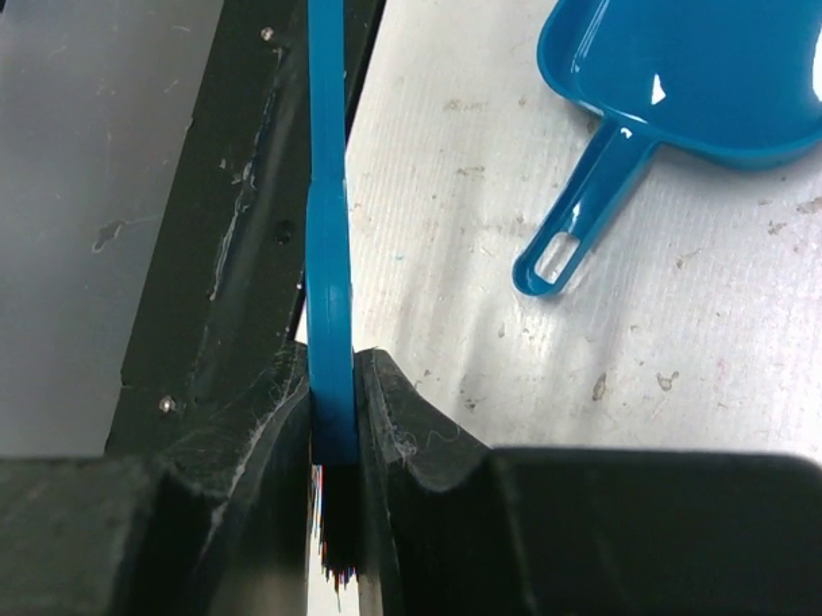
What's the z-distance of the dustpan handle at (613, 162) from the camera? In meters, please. 0.227
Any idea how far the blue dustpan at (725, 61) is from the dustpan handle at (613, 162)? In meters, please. 0.058
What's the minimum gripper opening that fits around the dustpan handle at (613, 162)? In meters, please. 0.021
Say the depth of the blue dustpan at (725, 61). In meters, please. 0.224
